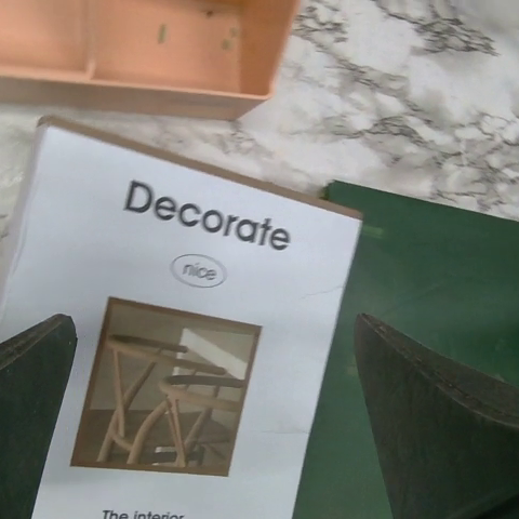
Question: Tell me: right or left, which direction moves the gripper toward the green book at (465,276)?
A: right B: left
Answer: A

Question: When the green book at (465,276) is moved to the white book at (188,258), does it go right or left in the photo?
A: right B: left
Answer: B

